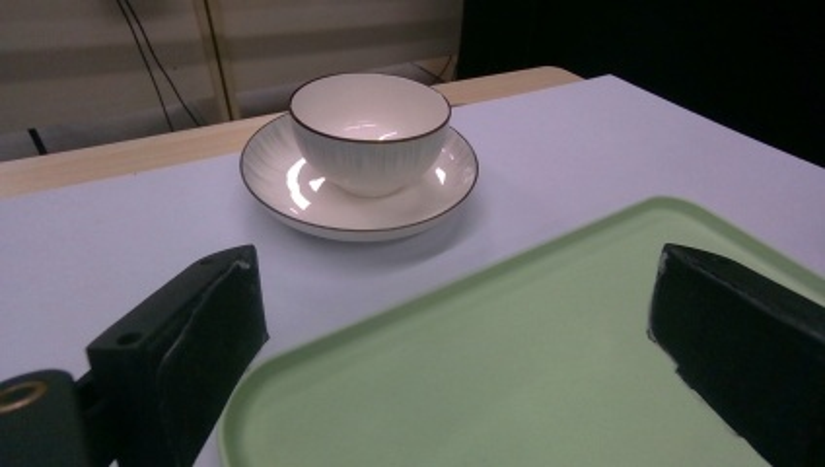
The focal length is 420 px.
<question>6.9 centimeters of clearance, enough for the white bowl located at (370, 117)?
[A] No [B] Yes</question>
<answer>[A] No</answer>
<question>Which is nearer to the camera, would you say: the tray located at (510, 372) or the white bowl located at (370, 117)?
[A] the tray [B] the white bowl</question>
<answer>[A] the tray</answer>
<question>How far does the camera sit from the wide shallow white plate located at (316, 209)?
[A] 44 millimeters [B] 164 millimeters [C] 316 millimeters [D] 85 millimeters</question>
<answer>[C] 316 millimeters</answer>
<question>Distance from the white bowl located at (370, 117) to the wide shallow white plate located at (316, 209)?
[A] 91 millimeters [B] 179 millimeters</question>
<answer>[A] 91 millimeters</answer>
